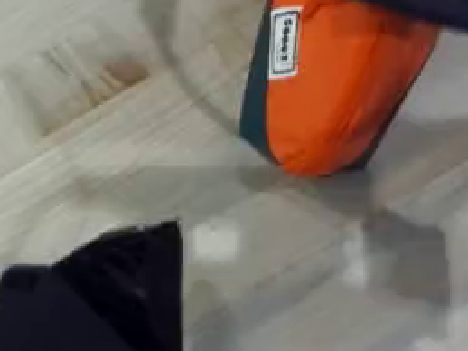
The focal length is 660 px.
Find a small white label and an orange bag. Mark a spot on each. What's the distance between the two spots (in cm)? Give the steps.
Small white label: pixel (284, 15), depth ≈ 34.8 cm
Orange bag: pixel (340, 49), depth ≈ 31.0 cm
Gap in the image plane ≈ 3.3 cm
Depth gap = 34.8 − 31.0 = 3.8 cm
Total distance = √(gap in the image plane² + depth gap²) = √(3.3² + 3.8²) = 5.0 cm
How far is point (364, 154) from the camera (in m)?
0.37
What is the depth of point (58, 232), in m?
0.38
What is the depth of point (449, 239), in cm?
38.3
